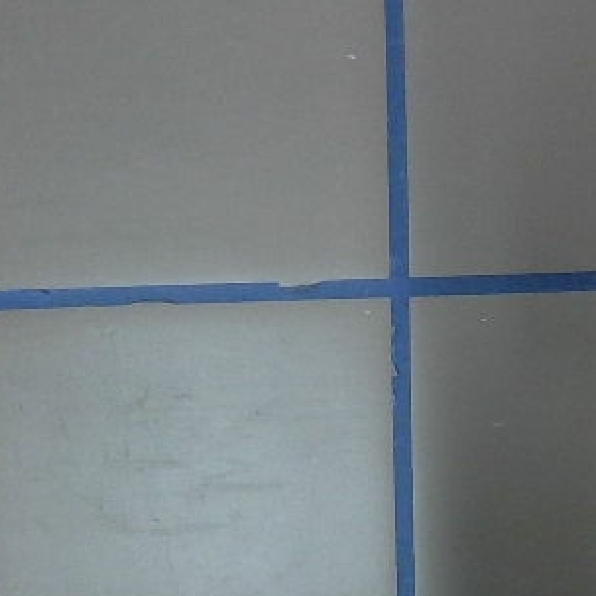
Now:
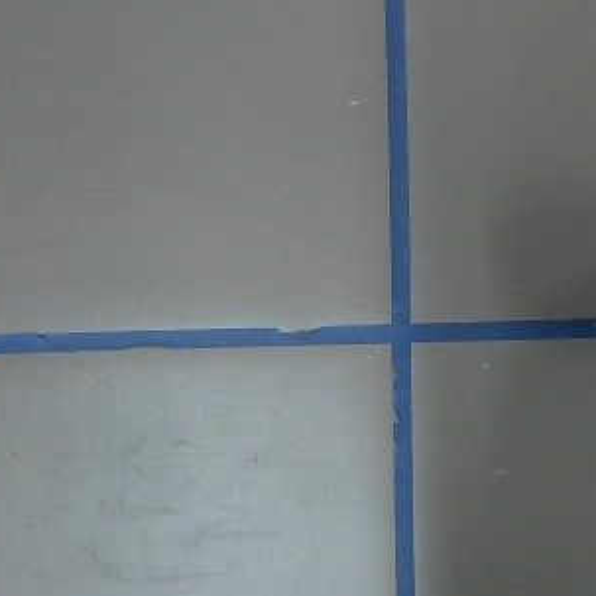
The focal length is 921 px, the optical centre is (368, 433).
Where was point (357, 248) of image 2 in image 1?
[356, 203]
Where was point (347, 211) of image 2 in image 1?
[346, 166]
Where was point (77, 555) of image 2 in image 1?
[84, 508]
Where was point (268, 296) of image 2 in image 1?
[269, 251]
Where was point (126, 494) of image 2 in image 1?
[131, 448]
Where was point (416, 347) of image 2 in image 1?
[414, 301]
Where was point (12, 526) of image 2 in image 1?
[20, 479]
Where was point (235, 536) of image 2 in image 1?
[238, 488]
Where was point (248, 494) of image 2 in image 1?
[251, 447]
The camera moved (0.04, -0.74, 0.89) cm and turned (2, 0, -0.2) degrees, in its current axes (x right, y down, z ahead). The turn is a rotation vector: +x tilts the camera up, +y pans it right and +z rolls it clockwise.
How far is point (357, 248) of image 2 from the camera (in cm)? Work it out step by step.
Match in image 1: (356, 203)
Lens distortion: small
Corrected for the turn = (356, 203) rotated by (-2, 0, 0.2) degrees = (357, 237)
Shift in y = 237 - 248 = -11 px
Pixels from centre = 237 - 433 = -196 px
Depth = (focal length * move down - pixels from centre * move ahead) / shift = (921 * (-0.74) - (-196) * 0.89) / (-11) = (-681.54 - (-174.44)) / (-11) = -507.1 / (-11) = 46.1 cm
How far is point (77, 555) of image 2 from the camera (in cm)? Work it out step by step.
Match in image 1: (84, 508)
Lens distortion: small
Corrected for the turn = (84, 508) rotated by (-2, 0, 0.2) degrees = (83, 539)
Shift in y = 539 - 555 = -16 px
Pixels from centre = 539 - 433 = 106 px
Depth = (focal length * move down - pixels from centre * move ahead) / shift = (921 * (-0.74) - 106 * 0.89) / (-16) = (-681.54 - 94.34) / (-16) = -775.88 / (-16) = 48.5 cm
